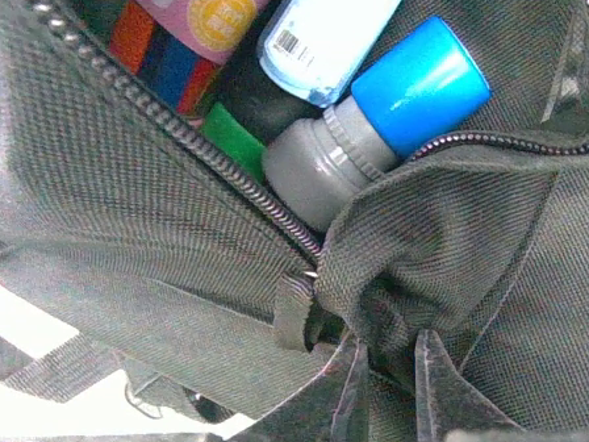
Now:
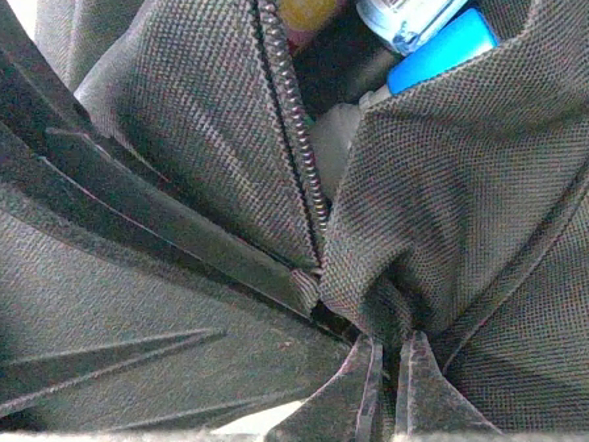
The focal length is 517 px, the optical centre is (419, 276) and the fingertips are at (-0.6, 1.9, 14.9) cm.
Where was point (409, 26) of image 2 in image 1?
[324, 82]
